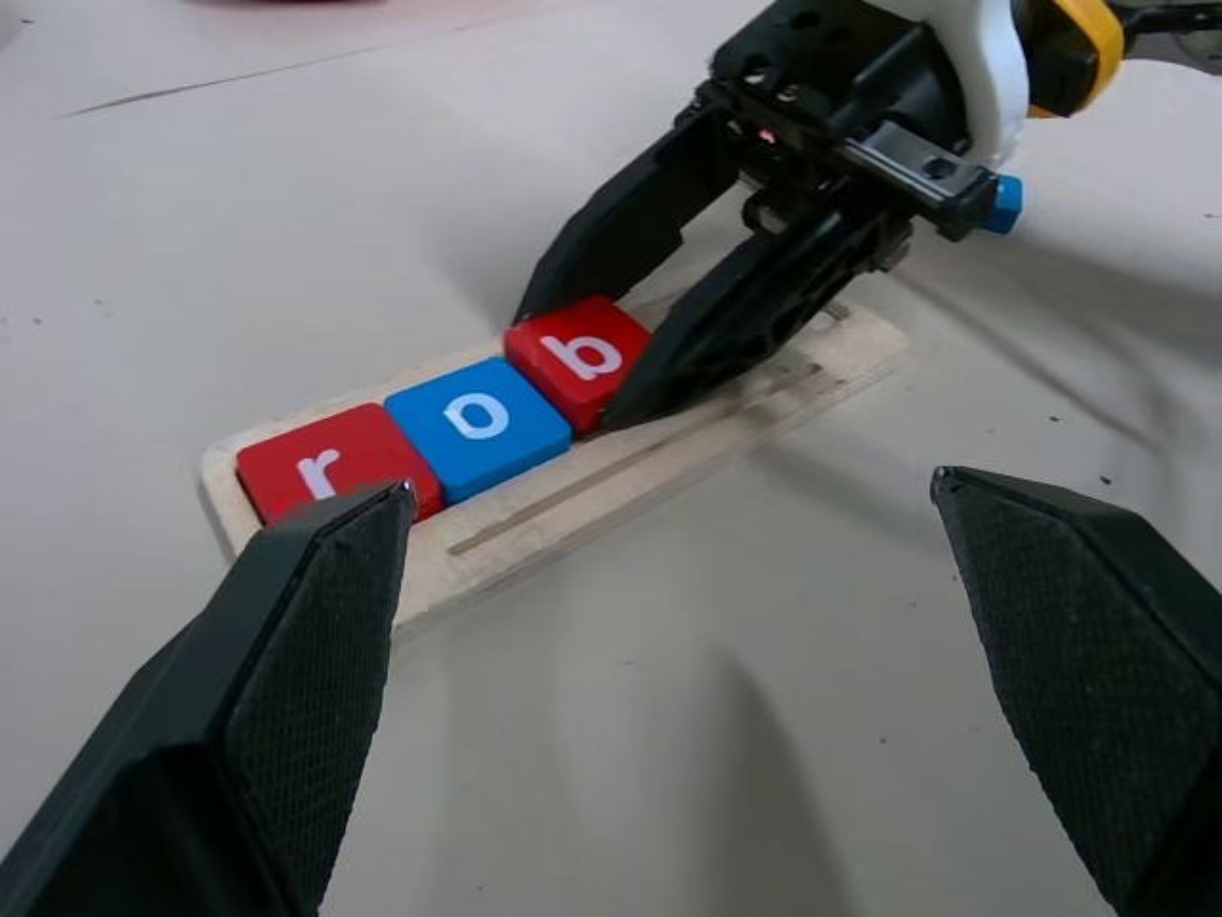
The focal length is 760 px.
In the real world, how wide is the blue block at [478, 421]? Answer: Around 3.0 cm, I'd say.
